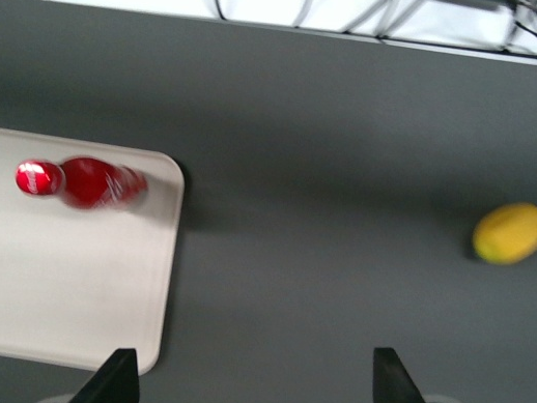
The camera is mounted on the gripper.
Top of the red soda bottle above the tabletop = 0.178 meters
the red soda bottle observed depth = 0.347 meters
